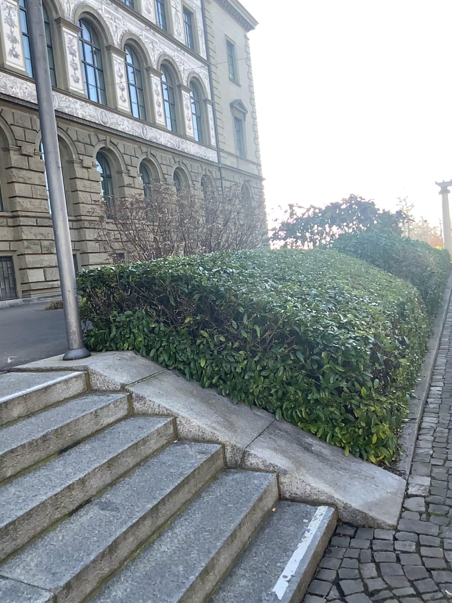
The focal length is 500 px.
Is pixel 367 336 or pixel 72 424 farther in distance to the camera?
pixel 367 336

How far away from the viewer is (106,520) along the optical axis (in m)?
2.21

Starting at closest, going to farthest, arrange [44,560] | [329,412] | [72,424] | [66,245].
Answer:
1. [44,560]
2. [72,424]
3. [329,412]
4. [66,245]

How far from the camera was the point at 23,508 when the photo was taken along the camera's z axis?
213 cm

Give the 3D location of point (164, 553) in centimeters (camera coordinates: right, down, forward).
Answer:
(-26, 112, 217)

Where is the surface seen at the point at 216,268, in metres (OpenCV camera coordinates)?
(-0.07, -0.22, 4.14)

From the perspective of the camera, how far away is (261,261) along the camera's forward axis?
4.66 meters

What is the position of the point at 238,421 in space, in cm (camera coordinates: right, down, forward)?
(8, 84, 331)

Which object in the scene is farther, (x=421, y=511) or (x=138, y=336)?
(x=138, y=336)

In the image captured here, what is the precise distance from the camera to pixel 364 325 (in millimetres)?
3814

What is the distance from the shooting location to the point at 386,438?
10.8 ft

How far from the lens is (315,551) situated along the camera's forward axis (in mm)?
2414

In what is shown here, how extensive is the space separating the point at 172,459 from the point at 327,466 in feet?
3.18

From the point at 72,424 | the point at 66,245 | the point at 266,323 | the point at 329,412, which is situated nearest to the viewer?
the point at 72,424

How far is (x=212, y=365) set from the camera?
144 inches

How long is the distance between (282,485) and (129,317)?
1.83 metres

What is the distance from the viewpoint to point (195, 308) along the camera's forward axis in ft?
12.4

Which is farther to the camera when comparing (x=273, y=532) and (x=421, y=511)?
(x=421, y=511)

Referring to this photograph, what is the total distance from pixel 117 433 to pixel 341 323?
180 centimetres

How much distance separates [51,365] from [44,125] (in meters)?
1.79

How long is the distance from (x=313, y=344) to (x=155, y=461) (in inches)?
52.6

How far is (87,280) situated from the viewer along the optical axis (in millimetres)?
4234

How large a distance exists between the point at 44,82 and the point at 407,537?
3.84 metres
